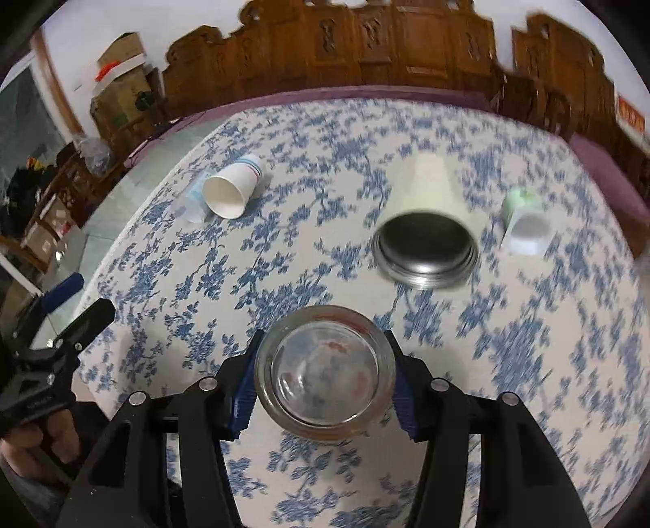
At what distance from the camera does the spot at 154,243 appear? around 341 millimeters
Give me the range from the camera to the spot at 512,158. around 324 millimeters
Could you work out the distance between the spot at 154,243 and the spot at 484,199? around 502 millimeters
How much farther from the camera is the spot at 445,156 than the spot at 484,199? around 65 millimeters
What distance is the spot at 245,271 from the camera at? around 274 millimeters
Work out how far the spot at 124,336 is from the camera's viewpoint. around 253 millimeters
